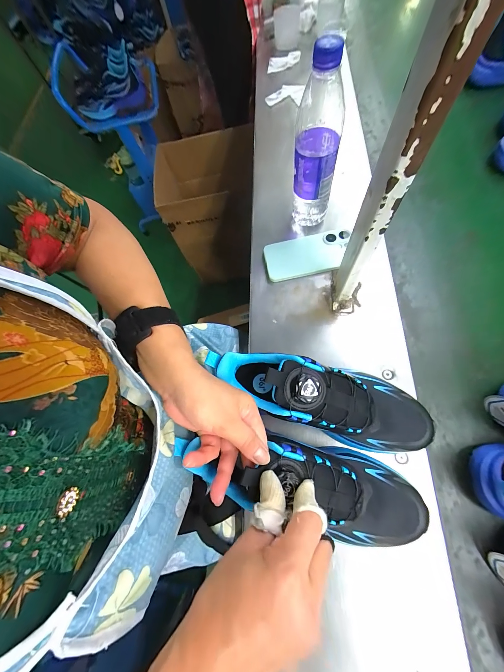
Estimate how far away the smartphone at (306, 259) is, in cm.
42.9
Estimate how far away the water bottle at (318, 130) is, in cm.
35.9
